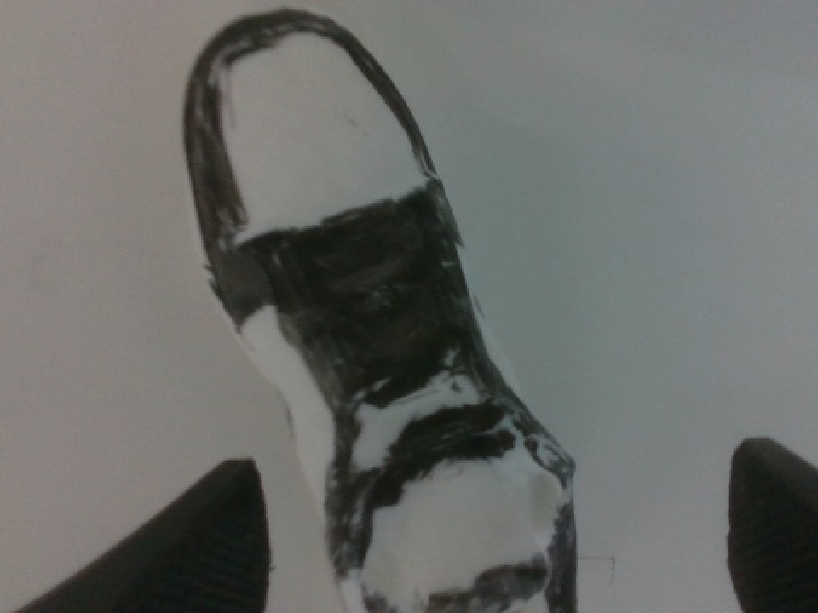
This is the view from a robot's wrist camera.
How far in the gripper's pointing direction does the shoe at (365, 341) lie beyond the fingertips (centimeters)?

2.6 centimeters

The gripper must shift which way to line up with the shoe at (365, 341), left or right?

left

